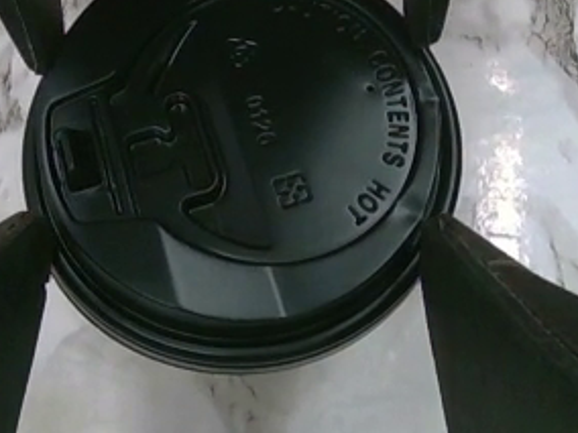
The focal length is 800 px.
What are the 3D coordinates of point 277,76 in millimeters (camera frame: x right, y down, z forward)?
(-2, -28, 157)

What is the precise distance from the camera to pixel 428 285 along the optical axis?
151 mm

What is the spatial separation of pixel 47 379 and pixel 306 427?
83 millimetres

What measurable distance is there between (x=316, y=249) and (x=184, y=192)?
0.027 metres

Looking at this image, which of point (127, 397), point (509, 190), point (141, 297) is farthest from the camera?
point (509, 190)

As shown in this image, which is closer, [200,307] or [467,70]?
[200,307]

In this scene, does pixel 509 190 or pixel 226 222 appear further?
pixel 509 190

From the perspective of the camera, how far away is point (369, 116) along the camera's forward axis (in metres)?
0.155

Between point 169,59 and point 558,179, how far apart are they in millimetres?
170

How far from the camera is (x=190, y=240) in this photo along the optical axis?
14.5cm

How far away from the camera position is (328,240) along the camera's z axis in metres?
0.148

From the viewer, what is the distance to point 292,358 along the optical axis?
0.497 ft

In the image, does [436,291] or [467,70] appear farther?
[467,70]

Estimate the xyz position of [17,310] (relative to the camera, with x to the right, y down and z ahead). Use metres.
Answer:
(-0.045, 0.015, 0.132)

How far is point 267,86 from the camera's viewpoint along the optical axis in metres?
0.156

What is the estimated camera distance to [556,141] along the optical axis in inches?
11.10

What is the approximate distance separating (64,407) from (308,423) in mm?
76

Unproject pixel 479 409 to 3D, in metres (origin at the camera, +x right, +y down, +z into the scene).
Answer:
(0.027, 0.027, 0.117)

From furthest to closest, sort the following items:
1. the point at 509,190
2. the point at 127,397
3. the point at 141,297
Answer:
the point at 509,190
the point at 127,397
the point at 141,297

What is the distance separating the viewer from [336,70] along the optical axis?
15.8 cm

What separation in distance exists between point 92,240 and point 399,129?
0.203 feet

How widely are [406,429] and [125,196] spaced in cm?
14.4

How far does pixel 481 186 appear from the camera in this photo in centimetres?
27.7
